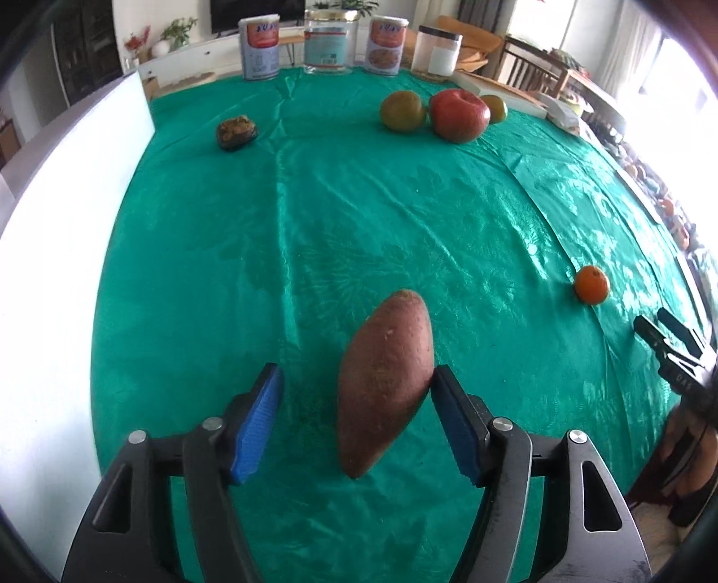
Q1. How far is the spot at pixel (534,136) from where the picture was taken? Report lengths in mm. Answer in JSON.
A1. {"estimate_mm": 333}

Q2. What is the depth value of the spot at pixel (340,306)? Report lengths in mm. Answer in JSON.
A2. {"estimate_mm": 152}

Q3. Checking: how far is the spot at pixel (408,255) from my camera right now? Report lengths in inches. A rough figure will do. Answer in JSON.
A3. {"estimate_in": 7}

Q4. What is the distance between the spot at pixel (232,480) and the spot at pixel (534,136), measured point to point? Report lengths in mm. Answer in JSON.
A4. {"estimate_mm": 535}

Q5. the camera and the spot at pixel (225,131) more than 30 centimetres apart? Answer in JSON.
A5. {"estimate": false}

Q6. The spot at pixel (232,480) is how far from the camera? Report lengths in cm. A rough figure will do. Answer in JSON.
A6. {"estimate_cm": 6}

